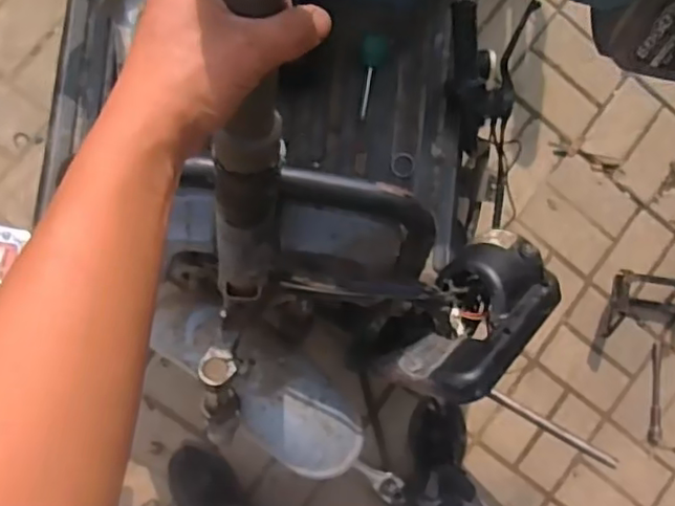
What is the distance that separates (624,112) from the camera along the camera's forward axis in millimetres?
1275

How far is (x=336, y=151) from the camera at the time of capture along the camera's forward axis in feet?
2.998

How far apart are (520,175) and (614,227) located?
0.221 meters

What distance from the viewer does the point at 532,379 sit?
4.053 ft

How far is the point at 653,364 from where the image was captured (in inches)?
49.85

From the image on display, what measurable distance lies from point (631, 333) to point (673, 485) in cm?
32.6

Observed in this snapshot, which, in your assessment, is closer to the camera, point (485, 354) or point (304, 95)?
point (485, 354)

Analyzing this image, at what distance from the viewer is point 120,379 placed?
0.845ft

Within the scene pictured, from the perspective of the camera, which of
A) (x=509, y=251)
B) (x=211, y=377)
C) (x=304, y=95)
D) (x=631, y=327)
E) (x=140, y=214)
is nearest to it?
(x=140, y=214)

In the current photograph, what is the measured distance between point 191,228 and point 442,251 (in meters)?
0.391

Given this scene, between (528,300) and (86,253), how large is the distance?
2.048 feet

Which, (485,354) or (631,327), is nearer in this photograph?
(485,354)

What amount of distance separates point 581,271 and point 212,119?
1.093 meters

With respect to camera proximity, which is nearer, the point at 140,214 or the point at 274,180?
the point at 140,214

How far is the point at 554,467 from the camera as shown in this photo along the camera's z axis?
4.080 feet

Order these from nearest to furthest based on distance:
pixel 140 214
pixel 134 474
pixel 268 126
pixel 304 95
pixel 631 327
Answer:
pixel 140 214 < pixel 268 126 < pixel 304 95 < pixel 134 474 < pixel 631 327

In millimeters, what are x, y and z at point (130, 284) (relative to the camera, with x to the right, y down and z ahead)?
(-88, 14, 273)

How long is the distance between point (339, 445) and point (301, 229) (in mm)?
334

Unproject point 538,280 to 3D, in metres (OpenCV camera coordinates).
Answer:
(0.254, 0.035, 0.801)

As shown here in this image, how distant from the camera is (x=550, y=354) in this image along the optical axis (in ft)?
4.117

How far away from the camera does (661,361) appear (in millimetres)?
1266

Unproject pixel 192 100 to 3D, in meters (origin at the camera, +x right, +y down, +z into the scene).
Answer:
(-0.069, -0.072, 0.308)

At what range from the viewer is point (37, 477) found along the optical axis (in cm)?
22.1
